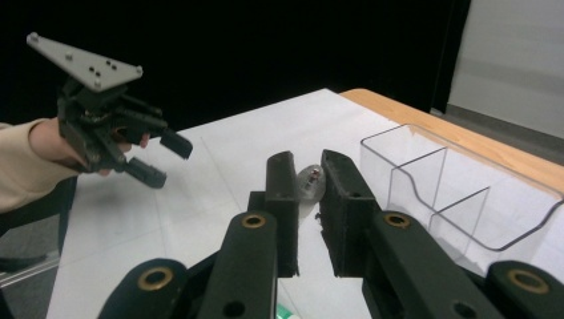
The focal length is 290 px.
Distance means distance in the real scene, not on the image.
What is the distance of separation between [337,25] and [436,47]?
420mm

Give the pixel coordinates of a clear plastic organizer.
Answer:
[452,200]

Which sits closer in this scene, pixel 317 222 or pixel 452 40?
pixel 317 222

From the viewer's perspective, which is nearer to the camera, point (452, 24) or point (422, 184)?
point (422, 184)

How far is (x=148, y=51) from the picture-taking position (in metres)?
0.846

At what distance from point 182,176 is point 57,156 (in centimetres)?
15.3

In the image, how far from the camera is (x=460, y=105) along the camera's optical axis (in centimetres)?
175.3

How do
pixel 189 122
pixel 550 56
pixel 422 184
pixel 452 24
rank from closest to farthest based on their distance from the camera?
pixel 422 184 < pixel 189 122 < pixel 550 56 < pixel 452 24

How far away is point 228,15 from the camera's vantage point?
931mm

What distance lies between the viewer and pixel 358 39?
1248 millimetres

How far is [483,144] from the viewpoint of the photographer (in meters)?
0.439

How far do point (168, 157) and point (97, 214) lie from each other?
0.137 metres

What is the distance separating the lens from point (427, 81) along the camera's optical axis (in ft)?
4.171

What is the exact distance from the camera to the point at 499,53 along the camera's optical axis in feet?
4.801

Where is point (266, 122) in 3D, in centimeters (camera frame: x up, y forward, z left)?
(6.7, 53.9, 2.7)

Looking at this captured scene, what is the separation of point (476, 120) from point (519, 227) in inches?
70.64

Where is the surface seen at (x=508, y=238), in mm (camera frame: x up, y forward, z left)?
(-59, 213, -169)

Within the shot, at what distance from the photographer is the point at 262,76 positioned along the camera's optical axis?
1.078 m
